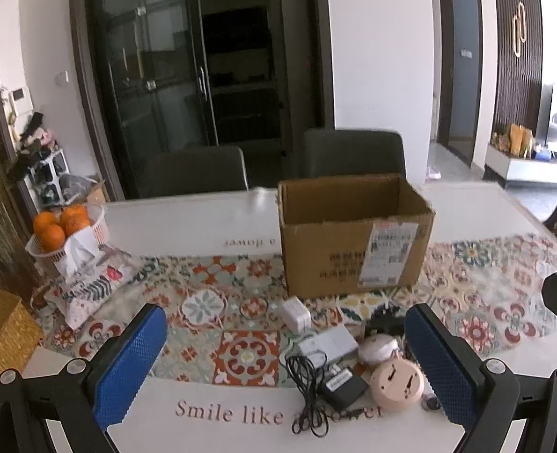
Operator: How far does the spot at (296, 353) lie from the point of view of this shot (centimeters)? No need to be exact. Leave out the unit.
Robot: 39
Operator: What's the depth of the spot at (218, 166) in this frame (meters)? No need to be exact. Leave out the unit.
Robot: 0.88
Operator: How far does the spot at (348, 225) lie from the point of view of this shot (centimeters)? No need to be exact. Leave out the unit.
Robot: 39
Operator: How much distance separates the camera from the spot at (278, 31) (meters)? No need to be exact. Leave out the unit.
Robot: 1.46
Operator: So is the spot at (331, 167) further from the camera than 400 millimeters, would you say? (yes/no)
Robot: Yes.
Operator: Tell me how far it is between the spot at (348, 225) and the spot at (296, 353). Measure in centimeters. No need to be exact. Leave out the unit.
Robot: 20
